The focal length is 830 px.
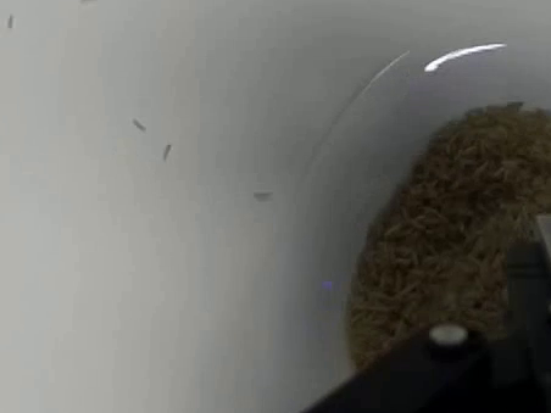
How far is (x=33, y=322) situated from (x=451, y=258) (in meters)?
0.18

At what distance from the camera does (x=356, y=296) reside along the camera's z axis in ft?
1.07

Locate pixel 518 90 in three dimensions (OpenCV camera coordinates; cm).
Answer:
(10.7, -5.1, 35.3)

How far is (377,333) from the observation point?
325mm

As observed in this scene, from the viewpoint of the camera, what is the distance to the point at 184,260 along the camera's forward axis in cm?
37.3

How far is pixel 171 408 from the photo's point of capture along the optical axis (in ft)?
1.17

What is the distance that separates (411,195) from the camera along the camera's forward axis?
1.085ft

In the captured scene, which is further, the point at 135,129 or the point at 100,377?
the point at 135,129

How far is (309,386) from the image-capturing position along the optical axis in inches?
13.58

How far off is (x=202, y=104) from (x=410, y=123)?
0.312 ft

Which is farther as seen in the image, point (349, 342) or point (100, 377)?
point (100, 377)

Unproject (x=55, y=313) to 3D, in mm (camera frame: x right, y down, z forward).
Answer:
(-91, 45, 382)

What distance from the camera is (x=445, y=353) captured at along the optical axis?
116 mm

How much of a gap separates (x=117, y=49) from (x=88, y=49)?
0.01 metres

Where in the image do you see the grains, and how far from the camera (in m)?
[430,257], 0.328 m

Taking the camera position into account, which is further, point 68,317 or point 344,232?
point 68,317

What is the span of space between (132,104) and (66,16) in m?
0.06

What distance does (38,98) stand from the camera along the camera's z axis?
0.41 m
